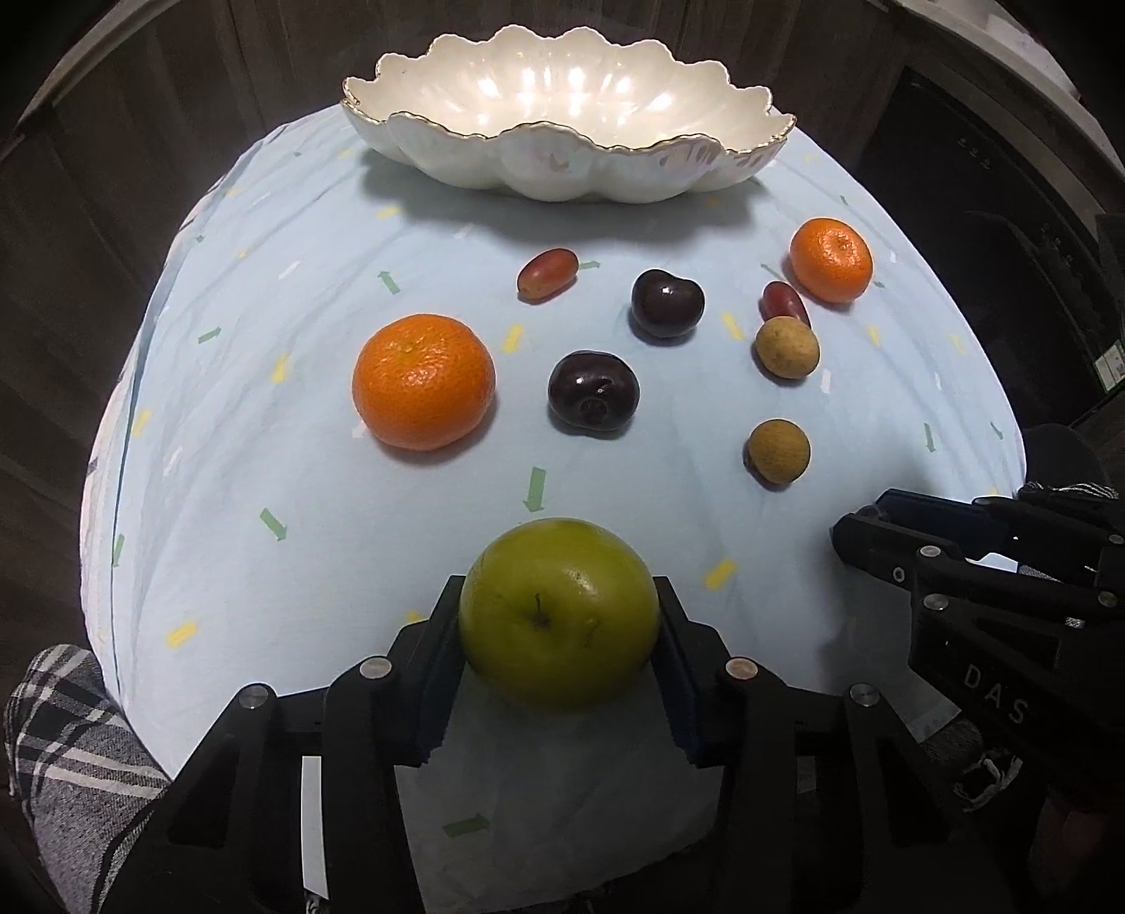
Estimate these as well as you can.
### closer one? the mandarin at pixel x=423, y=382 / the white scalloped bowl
the mandarin

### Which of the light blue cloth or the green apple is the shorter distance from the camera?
the green apple

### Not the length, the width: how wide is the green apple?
roughly 1.8 in

